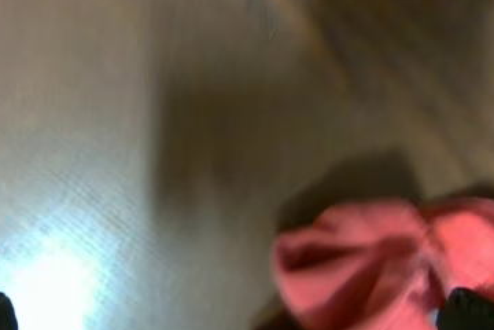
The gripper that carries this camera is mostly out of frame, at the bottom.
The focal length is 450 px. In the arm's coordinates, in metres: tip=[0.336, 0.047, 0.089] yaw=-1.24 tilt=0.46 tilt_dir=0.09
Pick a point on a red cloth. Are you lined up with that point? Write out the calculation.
Red cloth: pixel (369, 267)
Where the gripper would land: (197, 230)
Error right in the image ≈ 0.072 m
Error up in the image ≈ -0.013 m
Image right, in the arm's axes = (cos(yaw), sin(yaw)) = (cos(-1.24), sin(-1.24)) = (0.325, -0.946)
Image up, in the arm's axes = (-sin(yaw), cos(yaw)) = (0.946, 0.325)
Move = error right × image right + error up × image up = 0.072 × (0.325, -0.946) + (-0.013) × (0.946, 0.325) = (0.011, -0.072) m
New position = tip + move = (0.336, 0.047) + (0.011, -0.072) = (0.347, -0.025) m
Length of the move = √(0.011² + (-0.072)²) = 0.073 m
Lined up (within 0.02 m)? 0.073 ≥ 0.02, so no
